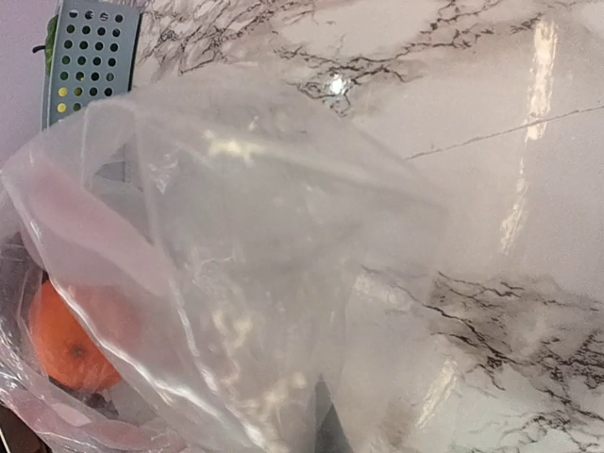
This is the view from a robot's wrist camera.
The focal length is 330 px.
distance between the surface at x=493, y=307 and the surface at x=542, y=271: 2.0 cm
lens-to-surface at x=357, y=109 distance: 11.5 cm
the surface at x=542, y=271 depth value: 7.7 cm
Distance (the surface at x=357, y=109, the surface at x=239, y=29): 9.2 cm
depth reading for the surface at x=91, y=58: 23.5 cm
